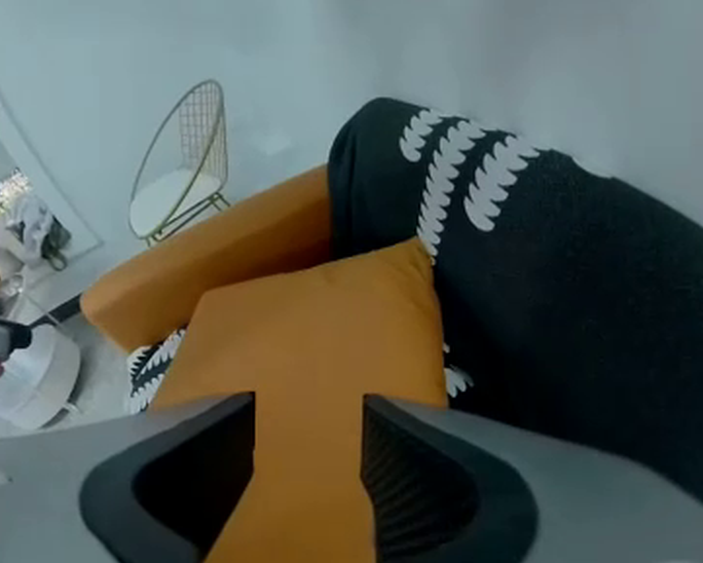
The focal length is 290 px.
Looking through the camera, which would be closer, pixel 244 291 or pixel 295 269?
pixel 244 291

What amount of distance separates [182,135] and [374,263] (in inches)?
40.89

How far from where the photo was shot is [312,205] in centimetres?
53.3

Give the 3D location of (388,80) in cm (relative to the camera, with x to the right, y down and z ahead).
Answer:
(6.7, -31.9, 41.5)

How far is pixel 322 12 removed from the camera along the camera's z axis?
16.51 inches

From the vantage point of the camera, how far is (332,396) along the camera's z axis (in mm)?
283

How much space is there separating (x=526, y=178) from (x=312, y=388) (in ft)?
0.987

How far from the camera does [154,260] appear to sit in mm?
470

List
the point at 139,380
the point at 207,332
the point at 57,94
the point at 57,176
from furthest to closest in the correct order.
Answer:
1. the point at 57,176
2. the point at 57,94
3. the point at 139,380
4. the point at 207,332

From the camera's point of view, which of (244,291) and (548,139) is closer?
(548,139)

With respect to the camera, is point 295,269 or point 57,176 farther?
point 57,176

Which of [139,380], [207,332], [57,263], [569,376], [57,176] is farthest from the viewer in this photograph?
[57,263]

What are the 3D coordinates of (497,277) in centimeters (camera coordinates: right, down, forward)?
(16.1, -0.3, 31.5)

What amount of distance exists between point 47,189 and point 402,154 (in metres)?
1.429

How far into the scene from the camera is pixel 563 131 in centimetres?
25.0

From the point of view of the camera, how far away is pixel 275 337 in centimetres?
34.3

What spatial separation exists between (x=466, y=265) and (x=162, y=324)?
0.547 meters

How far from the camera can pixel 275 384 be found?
0.301 meters

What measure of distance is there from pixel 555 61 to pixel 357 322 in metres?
0.340

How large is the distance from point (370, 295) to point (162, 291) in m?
0.383

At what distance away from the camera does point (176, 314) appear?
1.685 feet

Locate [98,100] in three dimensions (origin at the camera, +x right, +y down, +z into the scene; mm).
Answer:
(-935, -676, 745)

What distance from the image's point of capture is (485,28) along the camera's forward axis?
0.806 ft
